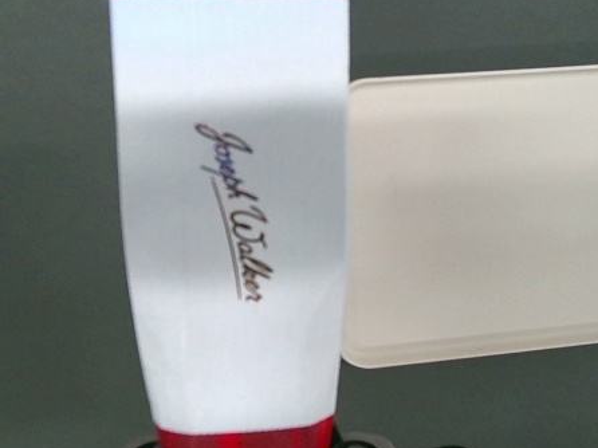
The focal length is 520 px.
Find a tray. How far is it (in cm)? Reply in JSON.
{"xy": [531, 209], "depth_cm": 46.7}
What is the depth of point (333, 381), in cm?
10.5
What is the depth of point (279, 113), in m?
0.09
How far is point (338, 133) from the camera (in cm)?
9.4
